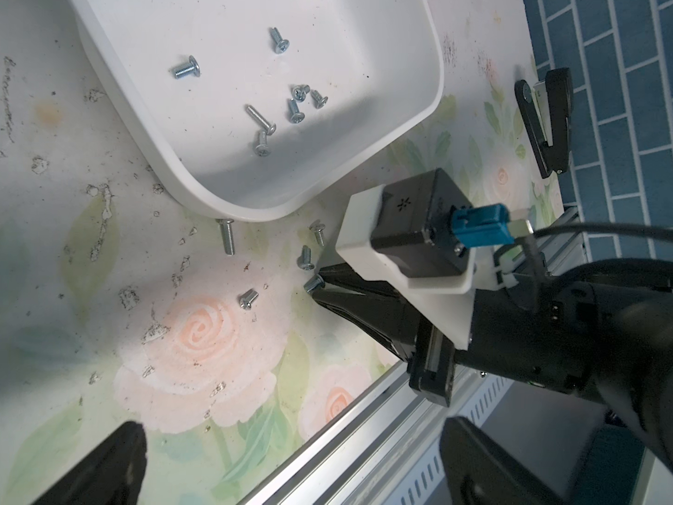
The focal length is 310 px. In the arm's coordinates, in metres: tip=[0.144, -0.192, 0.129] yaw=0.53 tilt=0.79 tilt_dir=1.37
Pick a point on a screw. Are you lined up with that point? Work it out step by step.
Screw: pixel (191, 68)
Going straight down, the gripper lands at: (187, 347)
Offset right in the image ≈ -0.004 m
Offset up in the image ≈ 0.167 m
Image right, in the arm's axes = (cos(yaw), sin(yaw)) = (cos(0.53), sin(0.53)) = (0.863, 0.506)
Image up, in the arm's axes = (-sin(yaw), cos(yaw)) = (-0.506, 0.863)
Move = offset right × image right + offset up × image up = -0.004 × (0.863, 0.506) + 0.167 × (-0.506, 0.863) = (-0.088, 0.142) m
New position = tip + move = (0.144, -0.192) + (-0.088, 0.142) = (0.056, -0.050) m
Distance to move = √((-0.088)² + 0.142²) = 0.167 m
Lined up (within 0.02 m)? 0.167 ≥ 0.02, so no
